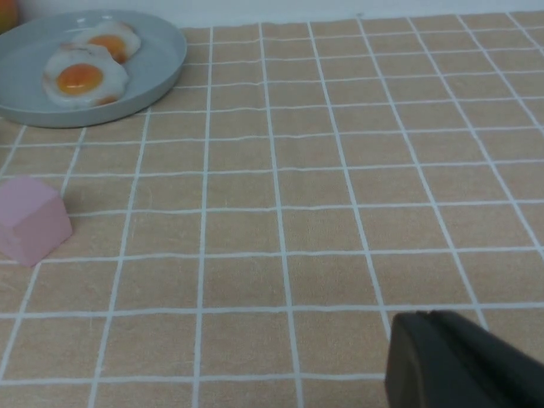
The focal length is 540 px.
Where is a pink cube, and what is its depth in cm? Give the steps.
Position in the image: (21, 212)
Opposite edges: (0, 185), (50, 252)
Span in the image = sqrt((50 - 0)**2 + (252 - 185)**2) = 84 px
Real span ~ 4.8 cm
Depth = focal length * real span / span in the image = 540 * 4.8 / 84 = 30.9 cm
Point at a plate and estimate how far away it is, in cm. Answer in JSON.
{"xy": [5, 70], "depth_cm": 48.1}
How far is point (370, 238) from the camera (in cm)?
31.6
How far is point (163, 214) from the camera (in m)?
0.341
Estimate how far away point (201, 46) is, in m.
0.512
